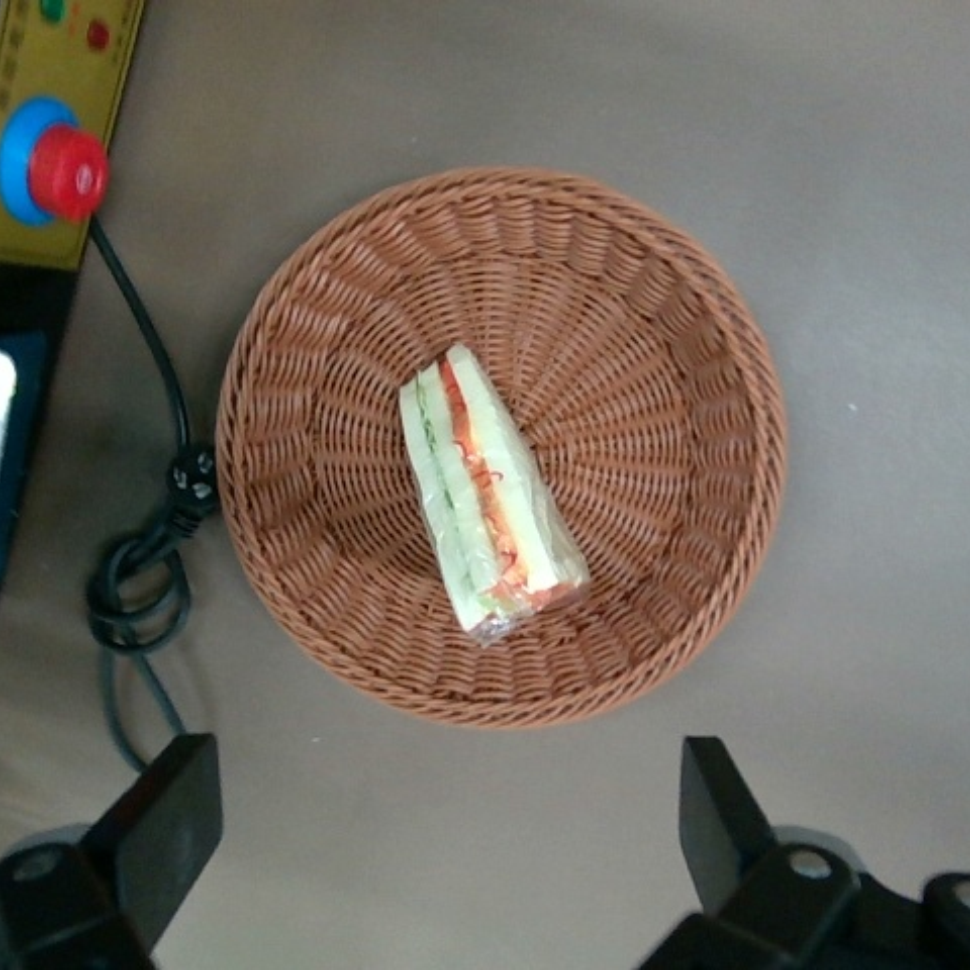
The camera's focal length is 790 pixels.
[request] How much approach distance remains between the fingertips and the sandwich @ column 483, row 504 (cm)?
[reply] 20.4 centimeters
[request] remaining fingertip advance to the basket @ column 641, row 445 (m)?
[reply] 0.282 meters
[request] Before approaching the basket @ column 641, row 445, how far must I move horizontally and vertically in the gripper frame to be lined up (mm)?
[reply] 84 millimeters right; 34 millimeters up
